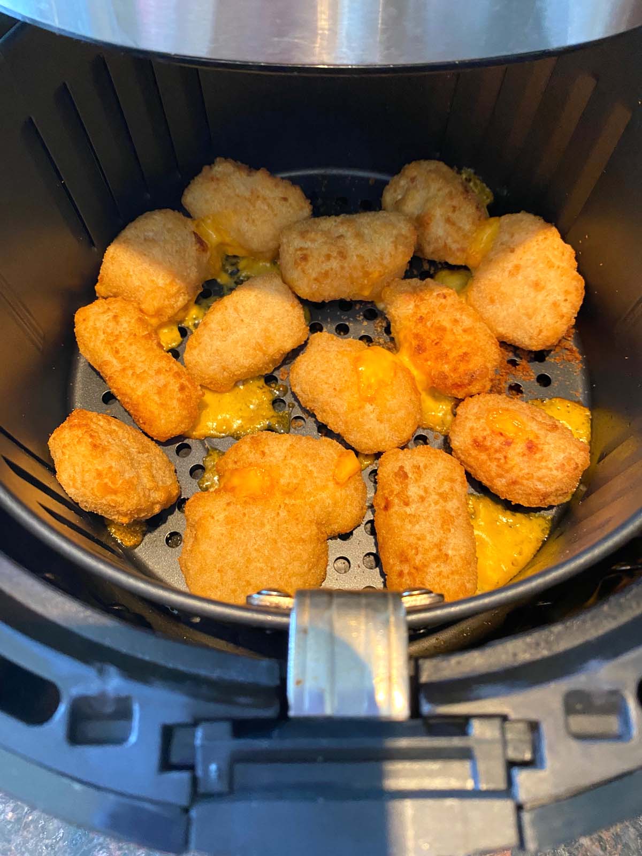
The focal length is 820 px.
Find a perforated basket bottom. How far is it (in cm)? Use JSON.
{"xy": [348, 325], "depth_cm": 31.8}
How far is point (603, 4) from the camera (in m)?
0.182
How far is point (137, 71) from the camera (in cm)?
27.9
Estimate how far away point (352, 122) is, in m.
0.321
